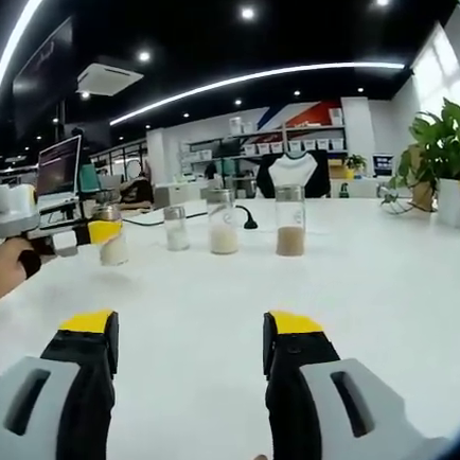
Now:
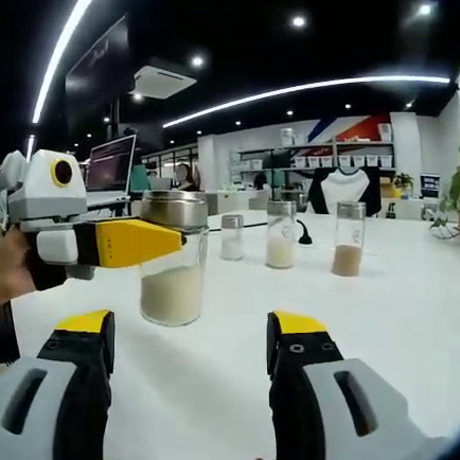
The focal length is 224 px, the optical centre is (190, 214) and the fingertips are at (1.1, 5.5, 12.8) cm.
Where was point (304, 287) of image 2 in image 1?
[250, 271]
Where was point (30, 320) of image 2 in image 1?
out of view
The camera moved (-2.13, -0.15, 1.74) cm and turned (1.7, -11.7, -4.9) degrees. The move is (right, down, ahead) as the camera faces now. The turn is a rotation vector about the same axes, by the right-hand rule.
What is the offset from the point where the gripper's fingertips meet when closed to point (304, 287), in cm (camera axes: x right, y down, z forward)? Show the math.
Same point in image 1: (250, 271)
Lens distortion: too large to triangulate
Depth by eye: about 29.3 cm
Right of the camera: about 17.2 cm
Down from the camera: about 11.1 cm
From the fingertips = (right, down, depth) - fingertips = (17.2, 11.1, 29.3) - (1.1, 5.5, 12.8) = (16.1, 5.6, 16.5) cm
Would closing now pinch that exact spot? no
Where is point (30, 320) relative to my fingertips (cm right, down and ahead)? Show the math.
Same point in image 1: out of view, so can't triangulate
Depth by eye: about 21.0 cm
Right of the camera: about -20.6 cm
Down from the camera: about 13.8 cm
From the fingertips = (right, down, depth) - fingertips = (-20.6, 13.8, 21.0) - (1.1, 5.5, 12.8) = (-21.7, 8.3, 8.2) cm
Would closing now pinch that exact spot? no
